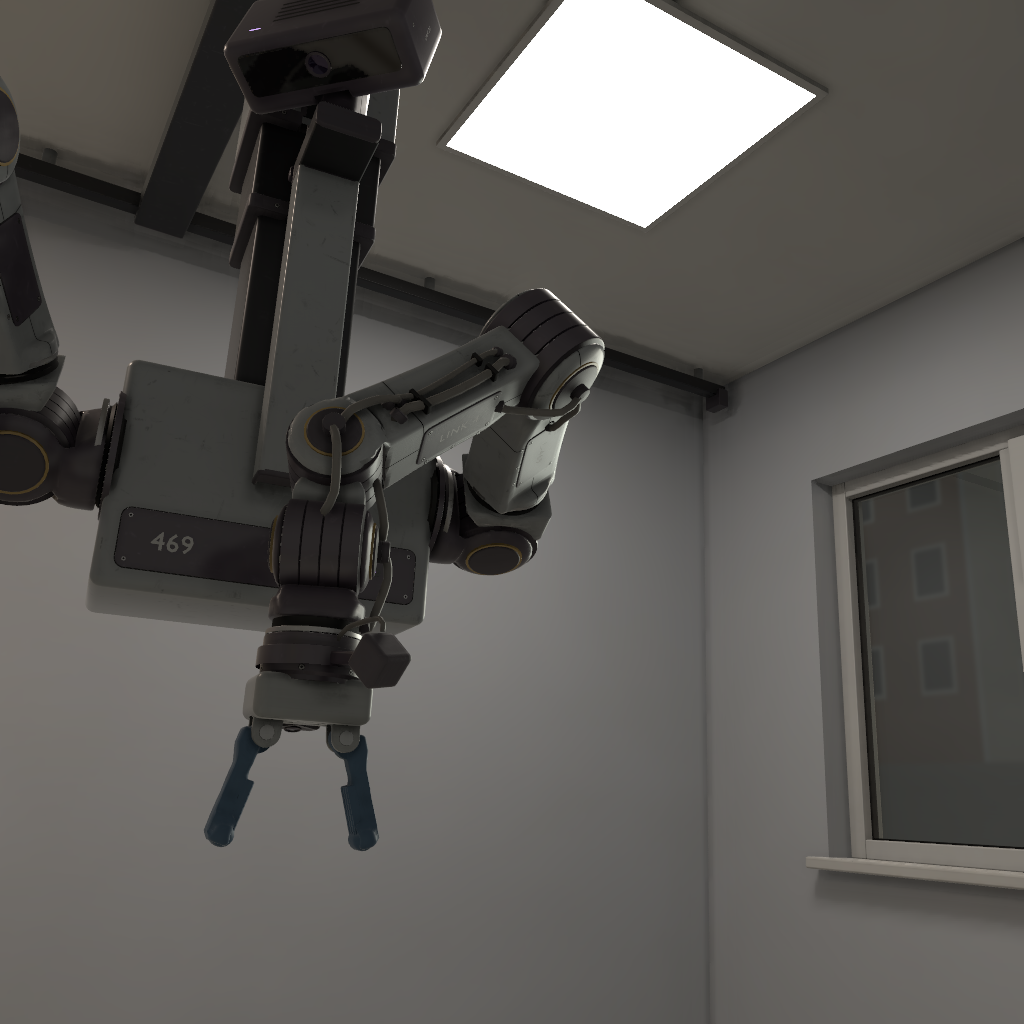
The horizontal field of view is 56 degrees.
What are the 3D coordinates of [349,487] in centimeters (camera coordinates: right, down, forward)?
(-10.9, -1.6, 64.5)

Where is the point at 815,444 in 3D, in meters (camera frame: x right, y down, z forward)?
(0.917, -0.204, 2.899)

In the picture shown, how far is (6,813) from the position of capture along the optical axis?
2051mm

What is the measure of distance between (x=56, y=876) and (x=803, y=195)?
2296mm

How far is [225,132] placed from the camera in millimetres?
2029

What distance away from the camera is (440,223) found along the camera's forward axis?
248.2 cm

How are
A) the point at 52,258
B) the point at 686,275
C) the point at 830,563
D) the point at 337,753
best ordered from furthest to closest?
the point at 830,563 > the point at 686,275 > the point at 52,258 > the point at 337,753

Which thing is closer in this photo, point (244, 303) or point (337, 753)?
point (337, 753)

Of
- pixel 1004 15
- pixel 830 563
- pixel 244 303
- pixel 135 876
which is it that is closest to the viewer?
pixel 244 303

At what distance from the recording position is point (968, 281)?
8.314 feet

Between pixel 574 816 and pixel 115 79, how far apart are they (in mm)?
2184

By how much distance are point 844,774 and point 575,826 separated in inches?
30.21

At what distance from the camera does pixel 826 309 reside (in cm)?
280.3

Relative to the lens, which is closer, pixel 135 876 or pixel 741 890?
pixel 135 876

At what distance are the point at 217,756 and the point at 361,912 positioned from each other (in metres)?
0.534

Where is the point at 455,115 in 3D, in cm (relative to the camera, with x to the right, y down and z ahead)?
(-12.3, -86.4, 209.1)

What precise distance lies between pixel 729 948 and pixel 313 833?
1.307m

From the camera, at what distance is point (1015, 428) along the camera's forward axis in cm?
242.9

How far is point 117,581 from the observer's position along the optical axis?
80.3cm

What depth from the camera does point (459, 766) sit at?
2.609 meters

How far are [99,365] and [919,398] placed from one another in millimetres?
2137

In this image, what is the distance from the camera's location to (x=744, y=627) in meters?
3.014

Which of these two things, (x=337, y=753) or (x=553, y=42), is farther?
(x=553, y=42)
